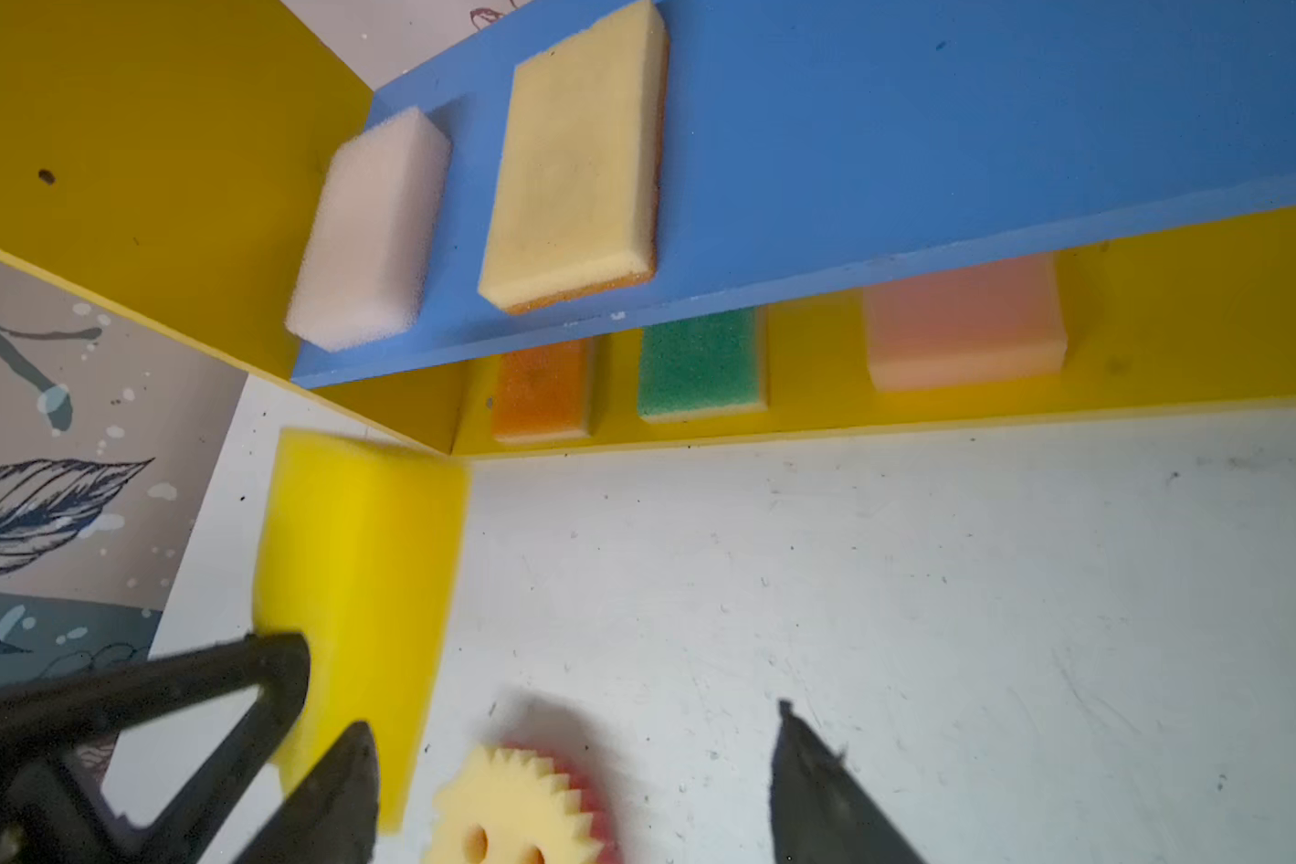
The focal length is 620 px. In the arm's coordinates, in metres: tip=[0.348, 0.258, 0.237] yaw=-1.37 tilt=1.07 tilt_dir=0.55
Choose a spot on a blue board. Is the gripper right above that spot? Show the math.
Blue board: at (1029, 96)
Going straight down, the gripper lands at: (848, 752)
Error right in the picture ≈ 0.107 m
Error up in the picture ≈ 0.152 m
Picture right, in the arm's axes = (cos(yaw), sin(yaw)) = (cos(-1.37), sin(-1.37)) = (0.199, -0.980)
Picture up, in the arm's axes = (-sin(yaw), cos(yaw)) = (0.980, 0.199)
Move = error right × picture right + error up × picture up = 0.107 × (0.199, -0.980) + 0.152 × (0.980, 0.199) = (0.170, -0.075) m
Goal = tip + move = (0.348, 0.258) + (0.170, -0.075) = (0.518, 0.183) m
Distance to move = √(0.170² + (-0.075)²) = 0.186 m
Lined up (within 0.02 m)? 0.186 ≥ 0.02, so no
